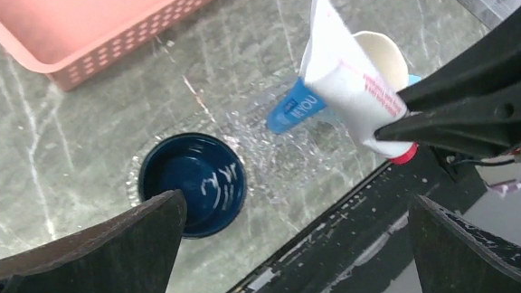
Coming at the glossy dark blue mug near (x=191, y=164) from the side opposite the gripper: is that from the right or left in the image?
Left
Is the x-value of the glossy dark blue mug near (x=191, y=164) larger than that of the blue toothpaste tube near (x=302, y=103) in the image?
No
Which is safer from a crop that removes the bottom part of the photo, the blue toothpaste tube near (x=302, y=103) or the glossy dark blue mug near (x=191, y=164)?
The blue toothpaste tube
